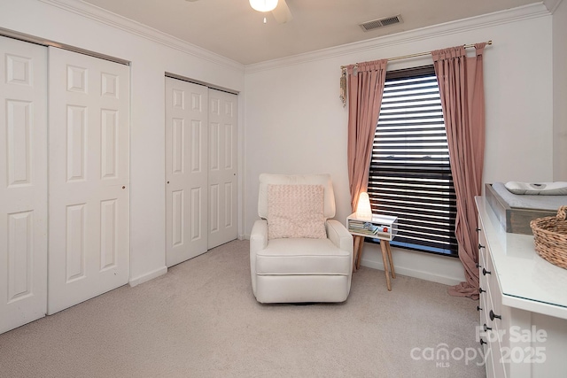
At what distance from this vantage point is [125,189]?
8.79 feet

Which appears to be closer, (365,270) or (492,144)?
(492,144)

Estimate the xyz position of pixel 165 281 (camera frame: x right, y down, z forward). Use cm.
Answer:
(-115, 90, 282)

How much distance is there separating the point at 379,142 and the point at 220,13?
1928 mm

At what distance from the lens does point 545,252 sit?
34.4 inches

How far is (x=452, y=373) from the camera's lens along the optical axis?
64.2 inches

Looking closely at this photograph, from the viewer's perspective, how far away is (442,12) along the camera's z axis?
2.46 m

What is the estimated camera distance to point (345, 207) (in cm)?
335

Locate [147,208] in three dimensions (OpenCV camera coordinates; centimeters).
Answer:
(-134, 19, 286)

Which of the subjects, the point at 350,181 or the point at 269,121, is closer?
the point at 350,181

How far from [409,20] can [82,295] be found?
367 cm

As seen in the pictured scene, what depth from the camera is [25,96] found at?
6.73 feet

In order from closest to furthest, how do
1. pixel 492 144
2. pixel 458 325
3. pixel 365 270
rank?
pixel 458 325, pixel 492 144, pixel 365 270

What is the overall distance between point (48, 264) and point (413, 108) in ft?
11.2

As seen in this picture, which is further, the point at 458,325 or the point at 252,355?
the point at 458,325

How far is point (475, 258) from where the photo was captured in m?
2.54

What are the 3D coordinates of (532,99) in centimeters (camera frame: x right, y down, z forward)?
(203, -73, 237)

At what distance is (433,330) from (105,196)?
280cm

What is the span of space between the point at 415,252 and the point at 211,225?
2.41 meters

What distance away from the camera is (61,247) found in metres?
2.28

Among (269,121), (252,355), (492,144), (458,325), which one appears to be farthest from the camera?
(269,121)

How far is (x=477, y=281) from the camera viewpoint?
252 cm

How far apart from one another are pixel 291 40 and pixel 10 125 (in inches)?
97.7
